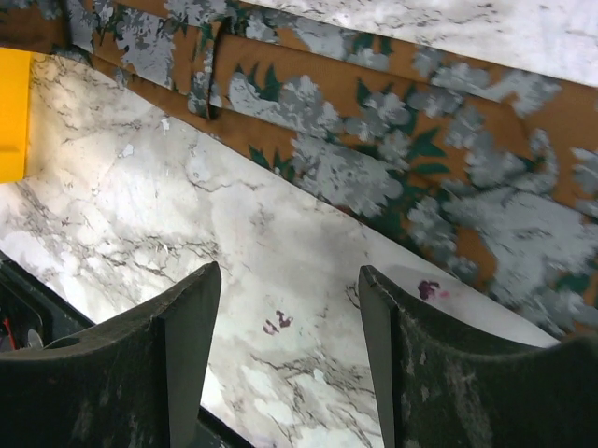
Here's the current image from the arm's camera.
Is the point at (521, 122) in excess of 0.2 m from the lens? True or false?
False
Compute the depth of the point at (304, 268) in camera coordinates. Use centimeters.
18 cm
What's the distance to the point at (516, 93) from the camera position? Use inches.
5 in
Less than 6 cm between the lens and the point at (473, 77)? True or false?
False
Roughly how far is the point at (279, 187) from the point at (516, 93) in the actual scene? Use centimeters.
11 cm
